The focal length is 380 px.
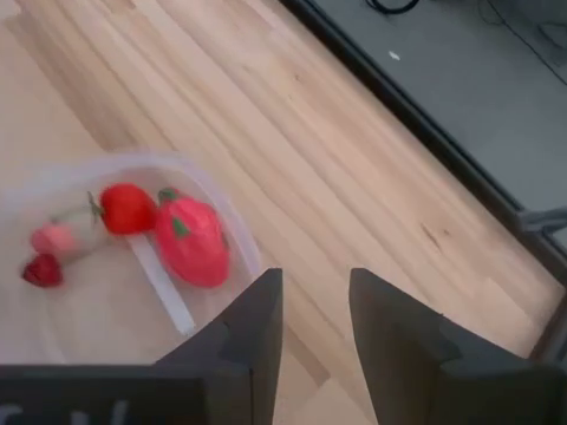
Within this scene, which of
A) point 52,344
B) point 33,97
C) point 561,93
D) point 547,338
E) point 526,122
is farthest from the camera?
point 561,93

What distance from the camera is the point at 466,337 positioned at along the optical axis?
66mm

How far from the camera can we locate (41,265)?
0.248 metres

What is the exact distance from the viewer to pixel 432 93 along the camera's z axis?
5.981 feet

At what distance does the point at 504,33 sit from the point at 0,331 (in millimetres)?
2706

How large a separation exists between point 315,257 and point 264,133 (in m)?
0.131

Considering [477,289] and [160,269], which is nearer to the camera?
[160,269]

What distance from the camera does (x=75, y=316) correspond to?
260mm

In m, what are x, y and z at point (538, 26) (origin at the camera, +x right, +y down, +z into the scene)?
(1.589, -1.161, 2.359)

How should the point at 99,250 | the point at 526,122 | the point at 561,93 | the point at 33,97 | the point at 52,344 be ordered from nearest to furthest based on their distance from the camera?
the point at 52,344 → the point at 99,250 → the point at 33,97 → the point at 526,122 → the point at 561,93

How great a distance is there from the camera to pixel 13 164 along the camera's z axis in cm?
29.4

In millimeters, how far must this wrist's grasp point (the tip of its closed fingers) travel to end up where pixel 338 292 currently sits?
219

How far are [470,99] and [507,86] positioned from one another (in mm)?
311

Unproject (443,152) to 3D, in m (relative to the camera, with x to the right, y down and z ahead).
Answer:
(0.174, -0.065, 0.413)

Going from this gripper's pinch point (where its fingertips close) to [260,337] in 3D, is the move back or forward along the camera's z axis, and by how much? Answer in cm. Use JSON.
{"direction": "back", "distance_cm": 4.3}

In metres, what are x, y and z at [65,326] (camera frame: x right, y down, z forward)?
(-0.147, 0.077, 0.256)

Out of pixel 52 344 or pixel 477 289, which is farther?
pixel 477 289

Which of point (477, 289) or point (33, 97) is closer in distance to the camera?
point (33, 97)

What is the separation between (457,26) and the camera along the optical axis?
211.0 cm

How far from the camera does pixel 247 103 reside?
1.251 feet

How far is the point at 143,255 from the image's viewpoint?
0.288 metres

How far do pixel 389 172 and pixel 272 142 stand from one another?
124mm

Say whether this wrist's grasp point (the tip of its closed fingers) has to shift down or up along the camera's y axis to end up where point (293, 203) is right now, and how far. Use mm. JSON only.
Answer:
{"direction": "up", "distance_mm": 27}

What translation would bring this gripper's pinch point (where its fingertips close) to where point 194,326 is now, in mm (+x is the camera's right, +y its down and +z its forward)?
(-75, 63, 166)

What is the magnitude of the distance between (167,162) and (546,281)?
1.270 ft

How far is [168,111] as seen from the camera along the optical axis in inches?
13.87

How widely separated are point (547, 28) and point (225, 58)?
2809 mm
